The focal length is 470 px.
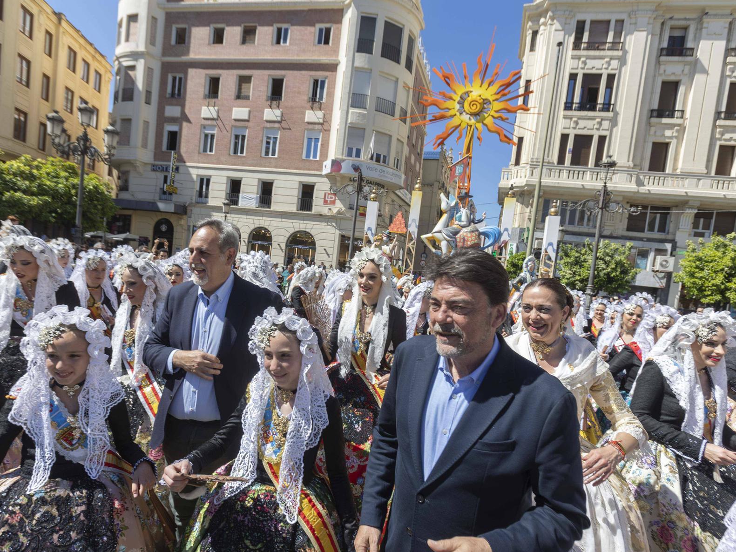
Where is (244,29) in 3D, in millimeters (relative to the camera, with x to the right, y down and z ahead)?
(-7606, -15058, 28473)

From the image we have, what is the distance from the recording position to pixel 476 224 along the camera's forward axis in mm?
11983

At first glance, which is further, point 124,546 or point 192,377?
point 192,377

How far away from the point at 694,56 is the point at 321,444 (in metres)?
32.1

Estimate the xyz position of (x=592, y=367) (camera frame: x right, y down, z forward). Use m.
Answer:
(1.39, 0.57, 2.97)

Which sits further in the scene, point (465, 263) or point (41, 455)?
point (41, 455)

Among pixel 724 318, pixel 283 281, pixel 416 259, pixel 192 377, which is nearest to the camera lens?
pixel 192 377

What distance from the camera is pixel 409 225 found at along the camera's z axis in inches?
601

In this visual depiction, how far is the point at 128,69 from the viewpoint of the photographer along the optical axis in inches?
1129

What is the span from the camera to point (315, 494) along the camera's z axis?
8.00ft

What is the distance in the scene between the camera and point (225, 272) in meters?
3.26

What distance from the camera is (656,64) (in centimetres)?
2637

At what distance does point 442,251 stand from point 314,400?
32.7 feet

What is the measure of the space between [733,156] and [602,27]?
9.93 metres

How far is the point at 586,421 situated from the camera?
3171 mm

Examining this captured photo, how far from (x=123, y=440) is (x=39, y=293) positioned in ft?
8.48

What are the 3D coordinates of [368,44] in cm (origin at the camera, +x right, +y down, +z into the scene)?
(-4, -1323, 2700)

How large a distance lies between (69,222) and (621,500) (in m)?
25.4

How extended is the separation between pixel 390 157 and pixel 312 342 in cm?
2693

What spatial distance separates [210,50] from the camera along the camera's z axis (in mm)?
28647

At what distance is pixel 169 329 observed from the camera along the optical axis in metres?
3.31

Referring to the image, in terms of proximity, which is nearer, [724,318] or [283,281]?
[724,318]

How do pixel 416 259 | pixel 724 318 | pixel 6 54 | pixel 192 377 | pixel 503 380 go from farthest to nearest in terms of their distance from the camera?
pixel 416 259 → pixel 6 54 → pixel 724 318 → pixel 192 377 → pixel 503 380
